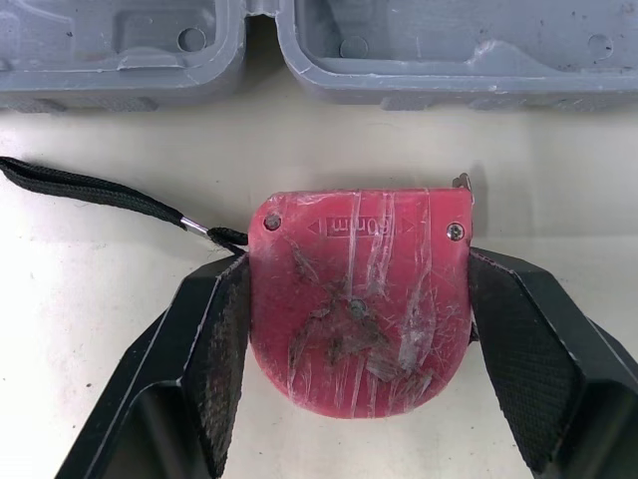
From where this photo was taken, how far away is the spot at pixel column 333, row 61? 3.7 in
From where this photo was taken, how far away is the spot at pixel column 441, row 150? 4.3 in
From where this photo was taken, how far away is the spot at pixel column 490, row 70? 3.9 in
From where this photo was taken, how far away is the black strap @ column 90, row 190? 4.1 in
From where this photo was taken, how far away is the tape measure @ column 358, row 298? 3.7 in
